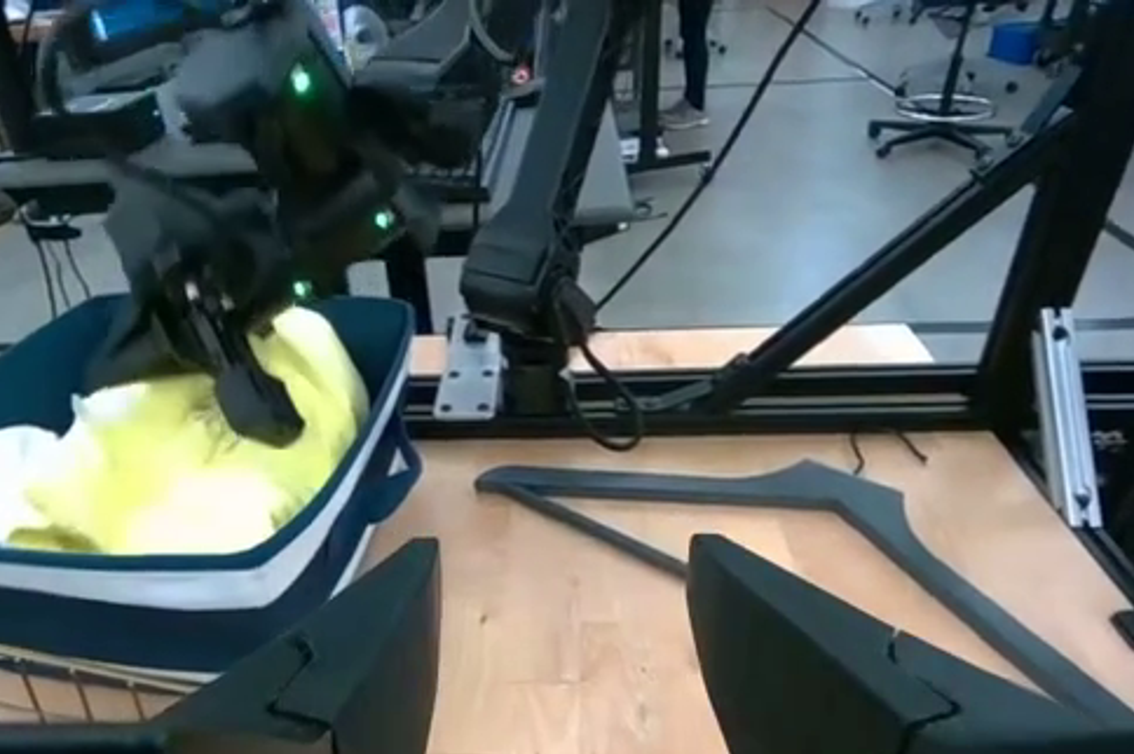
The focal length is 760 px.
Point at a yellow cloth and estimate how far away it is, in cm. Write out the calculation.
Location: (151, 483)
Edge pixels: (11, 540), (364, 388)
Span in the image = √((364 − 11)² + (540 − 388)²) = 384 px
Actual span ≈ 21.3 cm
Distance from the camera = focal length × actual span / span in the image = 760 × 21.3 / 384 = 42.2 cm
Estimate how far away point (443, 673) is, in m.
0.44
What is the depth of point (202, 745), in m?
0.04
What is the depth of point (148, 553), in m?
0.34
